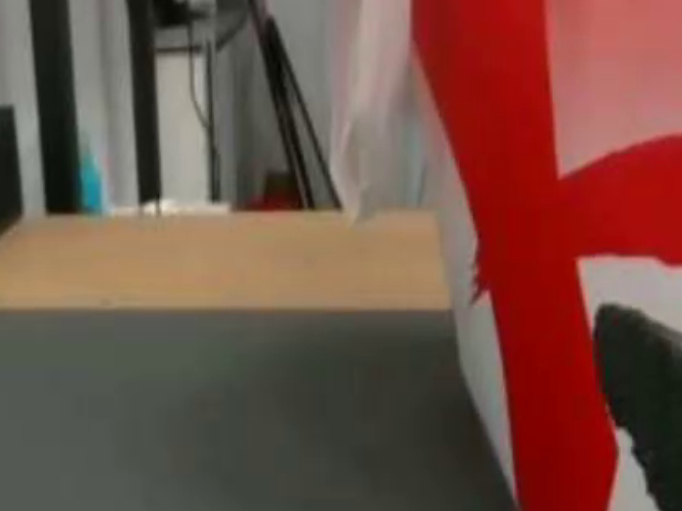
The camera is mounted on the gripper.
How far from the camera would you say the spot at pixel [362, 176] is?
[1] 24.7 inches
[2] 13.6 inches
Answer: [2] 13.6 inches
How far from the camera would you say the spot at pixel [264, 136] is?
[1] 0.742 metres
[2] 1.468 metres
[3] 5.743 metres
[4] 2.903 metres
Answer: [4] 2.903 metres
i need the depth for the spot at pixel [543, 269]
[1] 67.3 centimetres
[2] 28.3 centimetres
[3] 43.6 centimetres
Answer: [2] 28.3 centimetres
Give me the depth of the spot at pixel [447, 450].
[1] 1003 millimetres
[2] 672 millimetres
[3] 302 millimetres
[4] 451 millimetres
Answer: [4] 451 millimetres
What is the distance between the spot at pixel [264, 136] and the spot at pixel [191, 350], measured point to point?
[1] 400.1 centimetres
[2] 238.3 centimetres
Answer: [2] 238.3 centimetres
